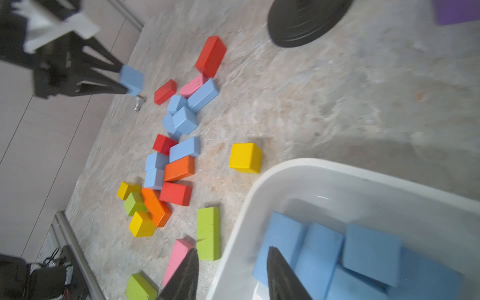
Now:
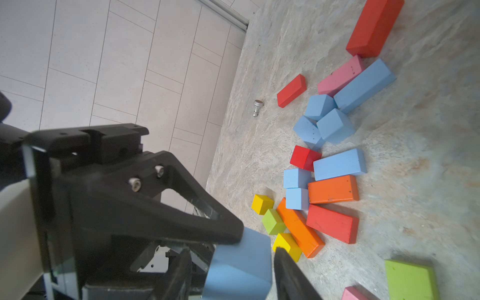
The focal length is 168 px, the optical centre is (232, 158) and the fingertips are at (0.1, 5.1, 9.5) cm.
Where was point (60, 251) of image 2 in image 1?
out of view
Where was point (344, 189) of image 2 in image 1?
[184, 166]
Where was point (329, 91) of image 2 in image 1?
[185, 94]
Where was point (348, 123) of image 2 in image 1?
[192, 118]
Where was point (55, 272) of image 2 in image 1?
out of view
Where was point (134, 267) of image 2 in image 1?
out of view
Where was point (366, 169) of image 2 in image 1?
[200, 152]
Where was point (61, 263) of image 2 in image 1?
out of view
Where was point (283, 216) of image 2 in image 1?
[144, 197]
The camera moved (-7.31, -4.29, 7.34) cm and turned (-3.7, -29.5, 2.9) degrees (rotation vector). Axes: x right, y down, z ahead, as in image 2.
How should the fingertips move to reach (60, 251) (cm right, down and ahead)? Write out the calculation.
In image 1: out of view, so can't triangulate
Depth ~ 8.7 cm
Right of the camera ~ -9.0 cm
Down from the camera ~ 4.5 cm
Offset = (right, down, depth) - fingertips = (-9.0, 4.5, 8.7) - (0.1, 5.1, 9.5) = (-9.1, -0.6, -0.8) cm
Between the fingers? no
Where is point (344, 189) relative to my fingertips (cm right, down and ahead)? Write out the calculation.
In image 1: (184, 166)
Lens distortion: small
With the camera's turn undone = (184, 166) rotated by (3.7, 29.5, -2.9) degrees = (273, 155)
Parallax in x = 273 - 344 = -71 px
Pixels from centre = 273 - 232 = 41 px
Depth = (focal length * move right - pixels from centre * move ahead) / parallax = (168 * (-7.31) - 41 * 7.34) / (-71) = (-1228.08 - 300.94) / (-71) = -1529.02 / (-71) = 21.5 cm
Right of the camera ~ 14.3 cm
Down from the camera ~ 3.6 cm
Offset = (right, down, depth) - fingertips = (14.3, 3.6, 21.5) - (0.1, 5.1, 9.5) = (14.2, -1.5, 12.0) cm
Between the fingers? no
